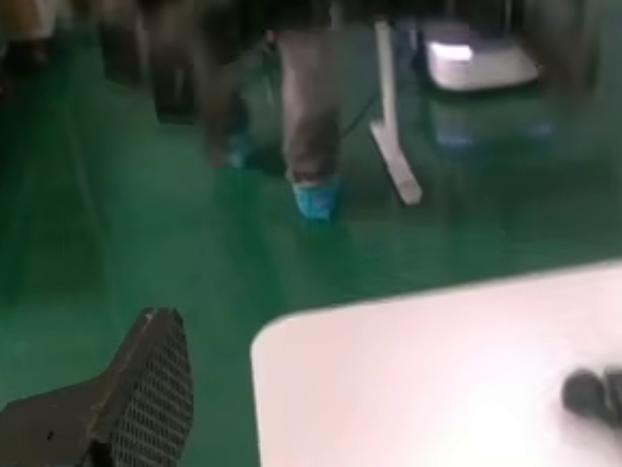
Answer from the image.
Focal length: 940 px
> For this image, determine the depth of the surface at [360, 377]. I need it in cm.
76.1
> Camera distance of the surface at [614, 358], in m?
0.745
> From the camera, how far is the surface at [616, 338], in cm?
76.6
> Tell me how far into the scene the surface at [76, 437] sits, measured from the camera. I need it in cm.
11.3
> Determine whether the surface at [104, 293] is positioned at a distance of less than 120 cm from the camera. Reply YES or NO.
NO
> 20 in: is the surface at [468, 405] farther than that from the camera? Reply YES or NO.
YES
